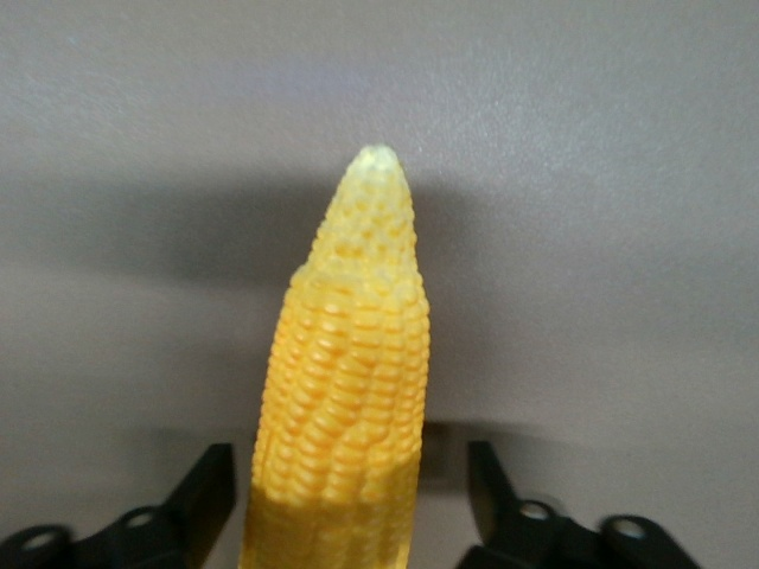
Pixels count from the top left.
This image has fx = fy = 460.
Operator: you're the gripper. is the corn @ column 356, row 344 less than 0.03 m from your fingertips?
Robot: nope
